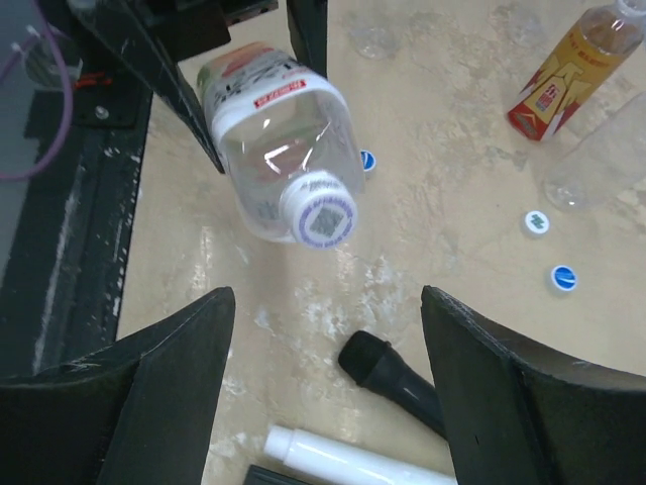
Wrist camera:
[request] If the bottle seen at (602, 39) were knocked straight sideways toward the closer of the photo's left and right edges, which edge would it head for, right or left?
[reply] right
[request] If the two objects switched spots, which would shift left in the camera's view, the bottle seen at (602, 39) or the white cap seen at (317, 204)?
[reply] the bottle
[request] If the photo is cropped starting at the lower edge, would the bottle seen at (602, 39) be removed before the white cap seen at (317, 204)?
[reply] no
